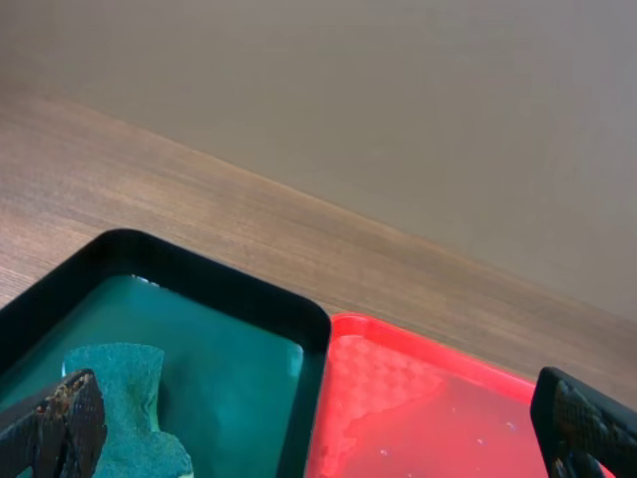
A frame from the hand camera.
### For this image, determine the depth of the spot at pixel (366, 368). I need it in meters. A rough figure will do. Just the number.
0.36

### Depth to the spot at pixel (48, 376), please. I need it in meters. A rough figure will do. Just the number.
0.25

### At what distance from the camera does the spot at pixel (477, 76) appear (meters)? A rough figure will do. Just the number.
0.53

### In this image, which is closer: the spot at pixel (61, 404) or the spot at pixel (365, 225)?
spot at pixel (61, 404)

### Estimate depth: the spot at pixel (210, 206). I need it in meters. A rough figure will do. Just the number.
0.49

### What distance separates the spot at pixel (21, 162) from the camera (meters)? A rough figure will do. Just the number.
0.43

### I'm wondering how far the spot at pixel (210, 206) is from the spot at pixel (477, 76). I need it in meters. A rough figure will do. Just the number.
0.36

